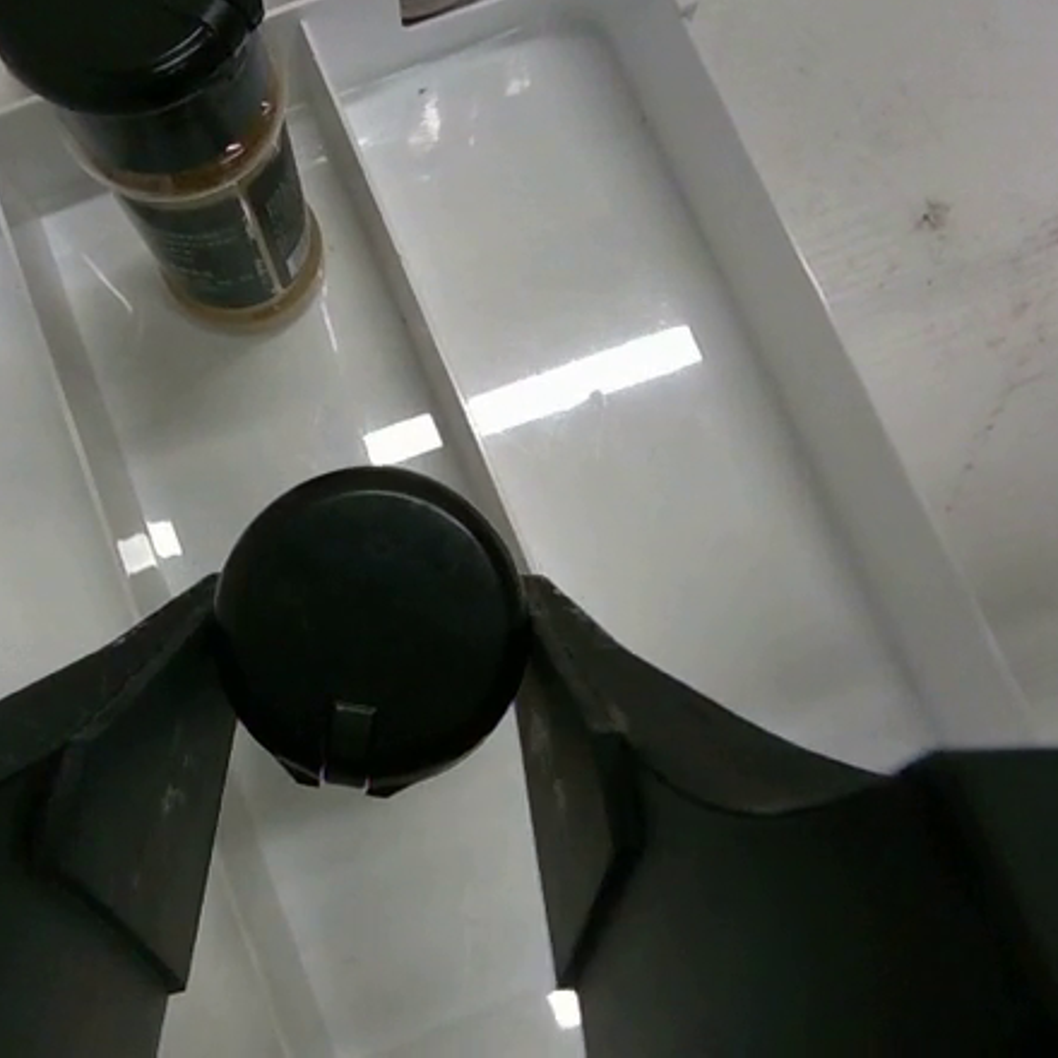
Could you tell me whether the black-capped bottle located at (369, 626) would fit into a gap 2 inches wide? Format: JSON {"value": true}
Estimate the real-world distance between the black-capped bottle located at (369, 626) and the white tray located at (614, 385). [inches] Format: JSON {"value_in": 5.3}
Please tell me whether the black-capped bottle located at (369, 626) or the white tray located at (614, 385) is farther from the camera. Format: JSON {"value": "white tray"}
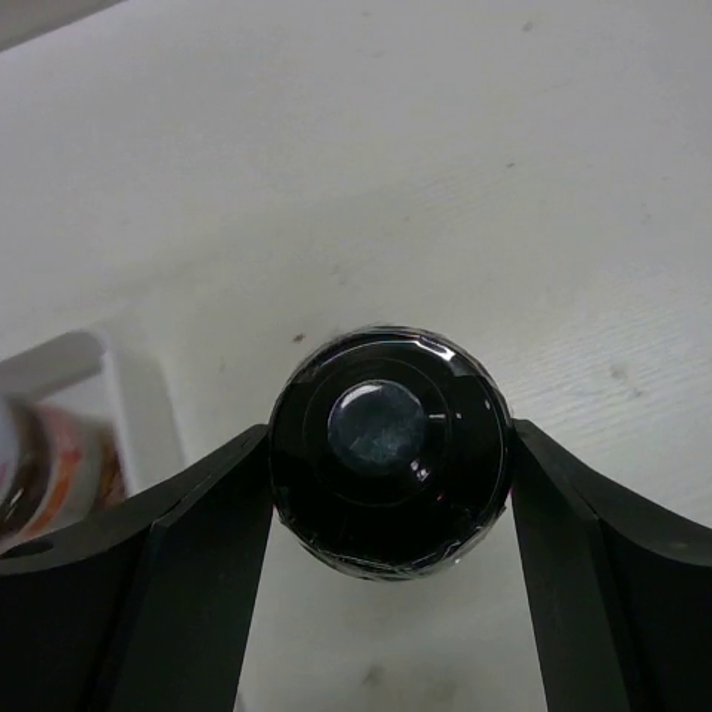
Could you tell me whether the eighth bottle located at (387, 467) would fit into a gap 1.3 inches wide? Format: JSON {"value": false}
